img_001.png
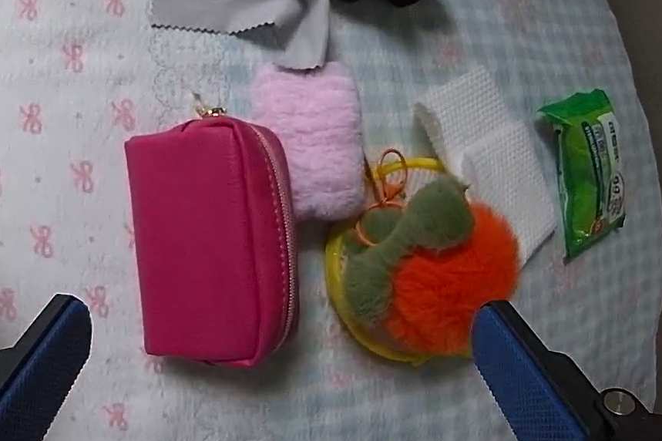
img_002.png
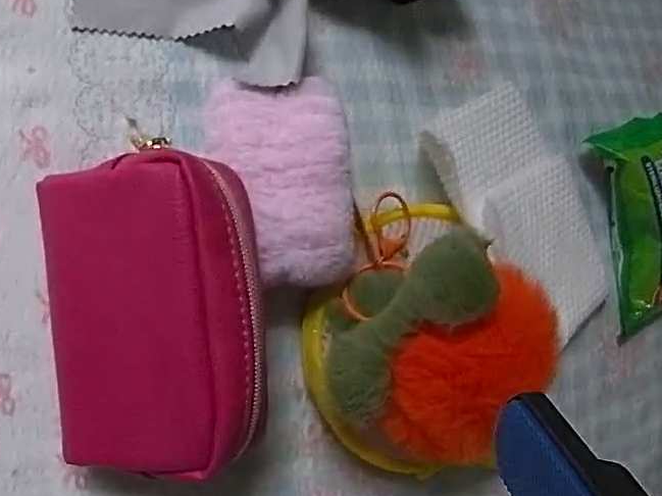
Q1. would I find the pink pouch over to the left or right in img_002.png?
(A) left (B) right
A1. A

